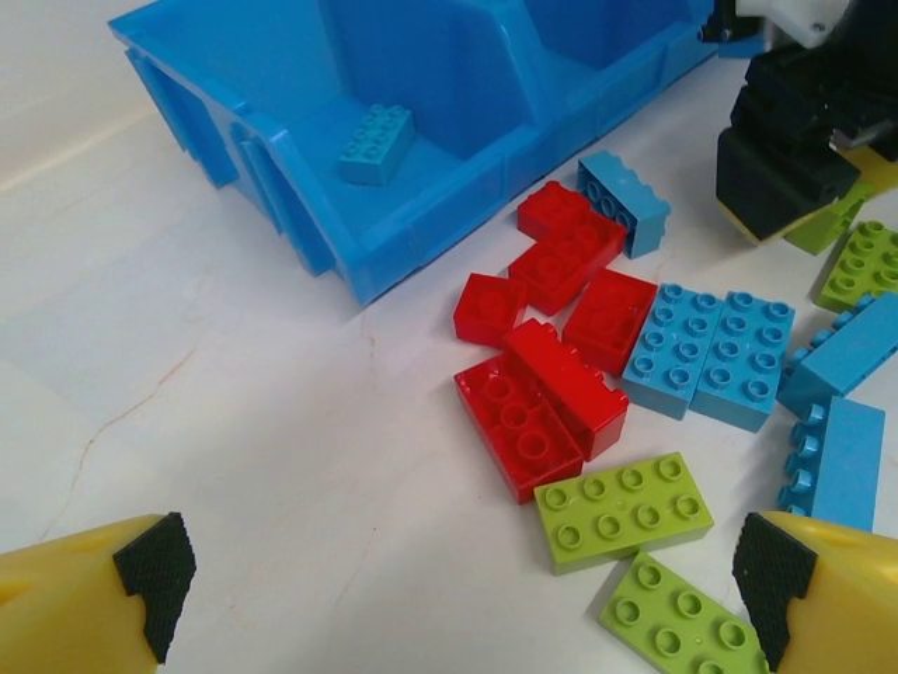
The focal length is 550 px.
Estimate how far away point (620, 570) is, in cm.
22.1
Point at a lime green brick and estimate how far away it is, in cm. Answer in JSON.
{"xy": [604, 516], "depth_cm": 21.4}
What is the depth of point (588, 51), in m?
0.440
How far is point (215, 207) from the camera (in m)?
0.399
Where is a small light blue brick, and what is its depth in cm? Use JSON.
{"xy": [744, 365], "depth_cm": 25.0}
